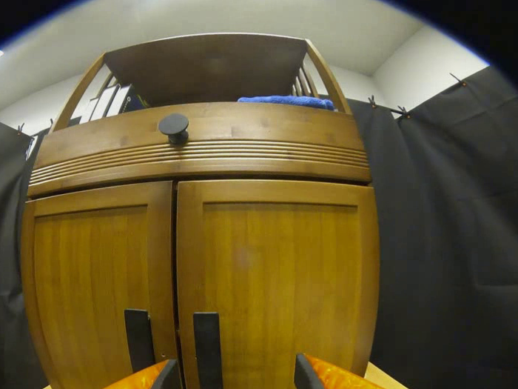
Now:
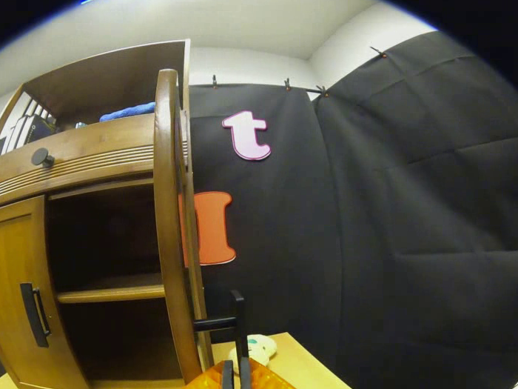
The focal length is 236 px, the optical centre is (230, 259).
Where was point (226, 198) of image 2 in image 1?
hidden
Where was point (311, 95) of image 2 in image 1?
[394, 116]
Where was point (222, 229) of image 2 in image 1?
hidden
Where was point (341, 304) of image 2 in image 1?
[415, 333]
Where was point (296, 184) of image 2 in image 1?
[389, 207]
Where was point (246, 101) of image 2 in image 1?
hidden
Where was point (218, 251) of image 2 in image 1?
hidden
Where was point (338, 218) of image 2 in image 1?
[423, 245]
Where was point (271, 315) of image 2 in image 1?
hidden
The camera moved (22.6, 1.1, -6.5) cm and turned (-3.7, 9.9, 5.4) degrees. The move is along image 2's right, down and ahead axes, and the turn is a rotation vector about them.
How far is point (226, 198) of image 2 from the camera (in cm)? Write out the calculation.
Match in image 1: hidden, so can't triangulate
Depth by eye ~ 101.2 cm
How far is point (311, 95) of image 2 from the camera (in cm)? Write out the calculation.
Match in image 1: (394, 116)
Lens distortion: too large to triangulate
Depth by eye ~ 105.8 cm
